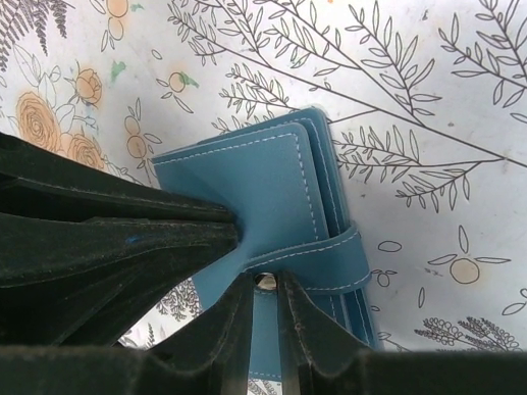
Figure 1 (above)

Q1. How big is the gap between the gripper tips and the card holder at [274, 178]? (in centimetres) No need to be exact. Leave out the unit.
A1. 4

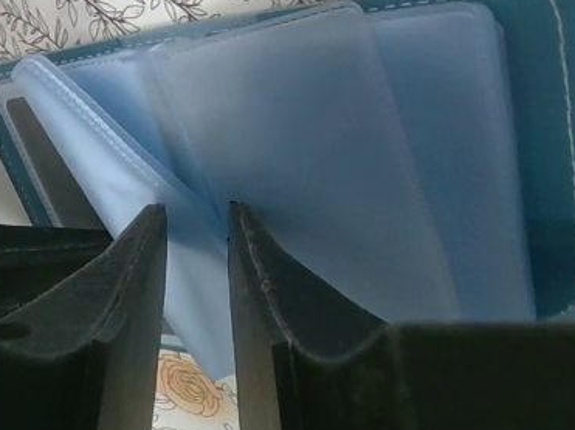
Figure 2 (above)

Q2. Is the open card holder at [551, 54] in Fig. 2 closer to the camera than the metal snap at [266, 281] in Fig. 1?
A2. yes

